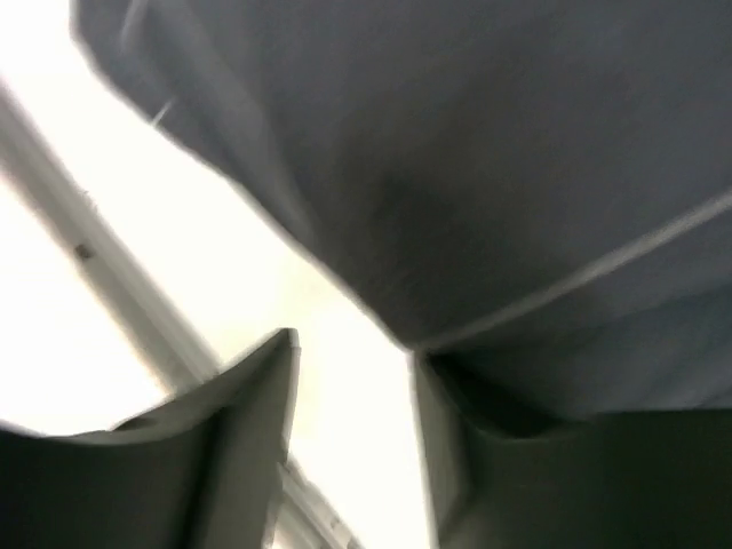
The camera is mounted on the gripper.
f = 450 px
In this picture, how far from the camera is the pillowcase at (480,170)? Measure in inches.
5.2 inches
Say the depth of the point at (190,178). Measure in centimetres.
20.2 centimetres
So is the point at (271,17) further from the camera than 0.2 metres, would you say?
no
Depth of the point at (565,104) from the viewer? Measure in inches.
4.7 inches
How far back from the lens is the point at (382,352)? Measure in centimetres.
18.8 centimetres
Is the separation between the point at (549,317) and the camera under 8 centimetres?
no
